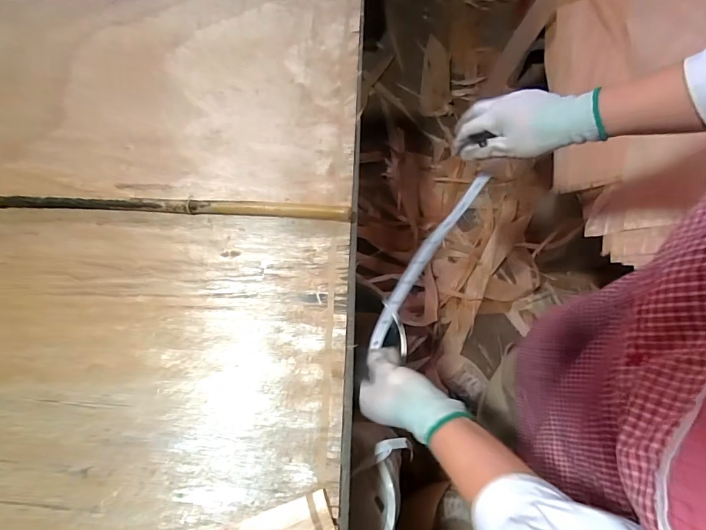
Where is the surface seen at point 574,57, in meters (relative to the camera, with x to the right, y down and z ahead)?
(0.464, -0.436, 0.851)

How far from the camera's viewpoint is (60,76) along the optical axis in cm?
61.6

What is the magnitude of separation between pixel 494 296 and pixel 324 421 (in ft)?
3.243

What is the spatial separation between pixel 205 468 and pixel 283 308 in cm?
18.0

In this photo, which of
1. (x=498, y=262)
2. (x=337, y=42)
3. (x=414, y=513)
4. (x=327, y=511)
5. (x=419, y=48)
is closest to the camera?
(x=327, y=511)

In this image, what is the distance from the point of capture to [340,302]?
478 millimetres

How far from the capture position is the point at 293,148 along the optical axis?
0.547 meters

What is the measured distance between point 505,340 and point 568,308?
680mm

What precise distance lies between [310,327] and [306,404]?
0.083 meters

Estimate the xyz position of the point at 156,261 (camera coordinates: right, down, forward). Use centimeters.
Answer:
(-24.1, -0.4, 49.7)

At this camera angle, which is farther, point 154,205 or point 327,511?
point 154,205

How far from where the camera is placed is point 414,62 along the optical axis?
5.478 ft

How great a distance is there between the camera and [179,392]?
0.438 m

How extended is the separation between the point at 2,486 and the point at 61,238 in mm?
275

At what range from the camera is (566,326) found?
607 millimetres

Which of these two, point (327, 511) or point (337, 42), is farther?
point (337, 42)

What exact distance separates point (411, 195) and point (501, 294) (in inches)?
18.20

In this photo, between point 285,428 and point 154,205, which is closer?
point 285,428

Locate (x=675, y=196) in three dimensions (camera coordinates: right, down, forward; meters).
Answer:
(0.553, -0.117, 0.695)

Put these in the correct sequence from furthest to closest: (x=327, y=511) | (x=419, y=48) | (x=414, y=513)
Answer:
1. (x=419, y=48)
2. (x=414, y=513)
3. (x=327, y=511)

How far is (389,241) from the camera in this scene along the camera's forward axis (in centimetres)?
132.1

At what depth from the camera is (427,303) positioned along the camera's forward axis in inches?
50.29

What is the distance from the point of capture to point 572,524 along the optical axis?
28.3 cm
